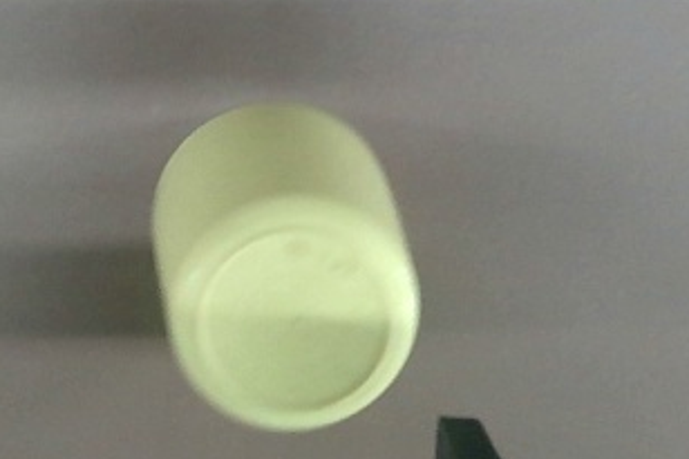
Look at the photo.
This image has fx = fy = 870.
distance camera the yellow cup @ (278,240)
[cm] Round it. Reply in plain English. Relative to the camera, the yellow cup @ (278,240) sits at a depth of 19 centimetres.
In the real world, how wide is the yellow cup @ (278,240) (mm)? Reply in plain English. Measured across, the yellow cup @ (278,240) comes to 56 millimetres.
